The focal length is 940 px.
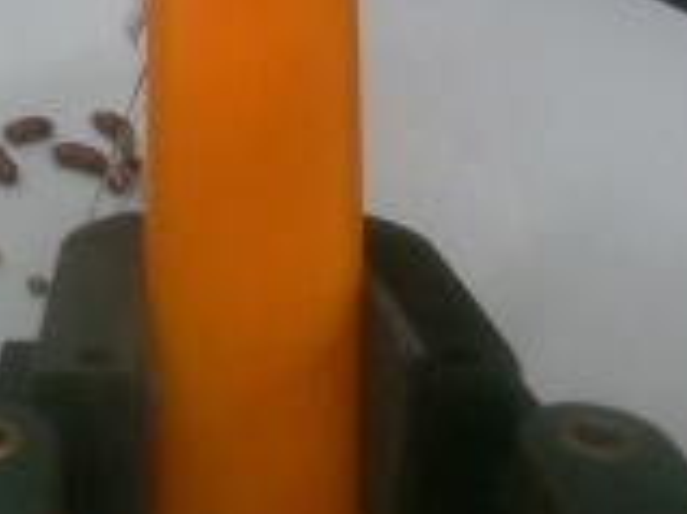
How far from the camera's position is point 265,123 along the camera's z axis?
7.9cm

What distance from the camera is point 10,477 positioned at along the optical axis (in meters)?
0.062

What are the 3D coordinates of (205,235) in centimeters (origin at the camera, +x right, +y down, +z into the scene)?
(-1.2, -0.2, 8.1)

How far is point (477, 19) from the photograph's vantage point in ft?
1.388

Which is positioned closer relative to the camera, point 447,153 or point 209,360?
point 209,360

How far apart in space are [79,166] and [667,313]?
176 millimetres

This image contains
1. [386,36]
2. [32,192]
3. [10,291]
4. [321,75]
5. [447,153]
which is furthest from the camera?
[386,36]

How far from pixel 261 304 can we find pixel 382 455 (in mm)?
16

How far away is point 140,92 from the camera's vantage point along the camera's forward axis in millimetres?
309

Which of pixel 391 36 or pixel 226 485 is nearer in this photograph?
pixel 226 485

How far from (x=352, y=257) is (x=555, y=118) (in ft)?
0.988

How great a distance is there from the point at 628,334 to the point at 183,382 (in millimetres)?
221

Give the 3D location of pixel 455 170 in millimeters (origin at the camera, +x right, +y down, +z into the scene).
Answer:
(35, -29, 325)

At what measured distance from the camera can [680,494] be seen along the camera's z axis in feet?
0.228

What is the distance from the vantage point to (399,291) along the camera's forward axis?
0.281 feet

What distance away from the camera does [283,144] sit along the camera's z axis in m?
0.080

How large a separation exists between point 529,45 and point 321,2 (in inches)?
13.81

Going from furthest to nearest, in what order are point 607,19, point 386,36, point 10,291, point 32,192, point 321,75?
point 607,19
point 386,36
point 32,192
point 10,291
point 321,75

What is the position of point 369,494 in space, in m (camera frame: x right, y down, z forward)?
(0.002, 0.021, 0.085)

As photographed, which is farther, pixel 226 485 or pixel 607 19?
pixel 607 19

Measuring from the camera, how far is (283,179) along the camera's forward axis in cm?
8.0

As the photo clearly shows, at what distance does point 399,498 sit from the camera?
0.261ft
